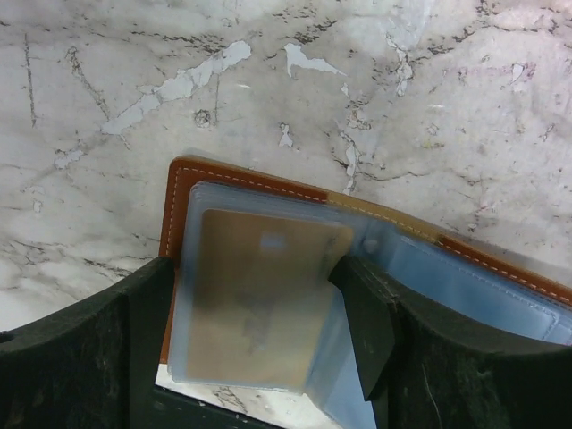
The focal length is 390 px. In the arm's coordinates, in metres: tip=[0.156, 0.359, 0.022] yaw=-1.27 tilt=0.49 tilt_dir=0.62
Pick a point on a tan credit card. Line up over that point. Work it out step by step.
Tan credit card: at (269, 256)
Spot straight below the gripper: (258, 264)
Offset right in the image ≈ 0.004 m
Offset up in the image ≈ 0.004 m
Image right, in the arm's axes = (cos(yaw), sin(yaw)) = (cos(-1.27), sin(-1.27)) = (0.296, -0.955)
Image up, in the arm's axes = (-sin(yaw), cos(yaw)) = (0.955, 0.296)
Move = offset right * image right + offset up * image up = 0.004 * (0.296, -0.955) + 0.004 * (0.955, 0.296) = (0.005, -0.003) m
Goal = tip + move = (0.156, 0.359) + (0.005, -0.003) = (0.161, 0.356) m
Distance to move = sqrt(0.005^2 + (-0.003)^2) = 0.006 m
Lined up to begin with (within 0.02 m)? 0.006 < 0.02, so yes
